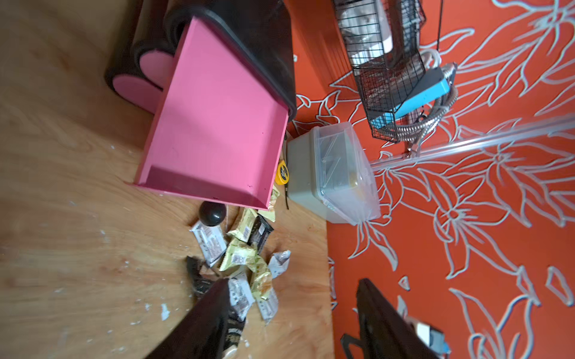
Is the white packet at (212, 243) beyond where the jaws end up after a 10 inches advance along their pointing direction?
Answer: no
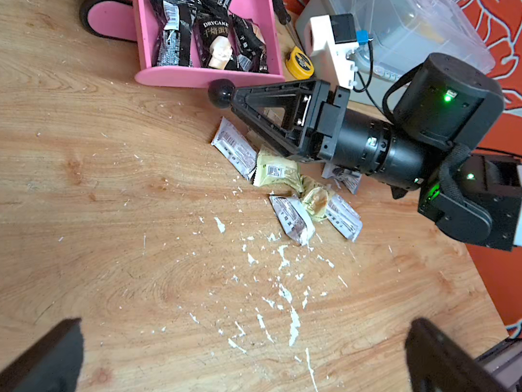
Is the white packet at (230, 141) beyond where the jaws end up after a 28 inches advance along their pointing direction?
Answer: no
